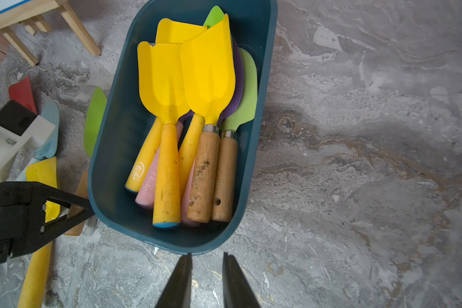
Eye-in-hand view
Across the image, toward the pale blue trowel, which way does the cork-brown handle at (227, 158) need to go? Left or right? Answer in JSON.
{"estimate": "left"}
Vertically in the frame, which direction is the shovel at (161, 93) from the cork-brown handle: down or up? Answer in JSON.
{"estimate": "up"}
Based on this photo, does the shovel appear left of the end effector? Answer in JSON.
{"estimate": true}
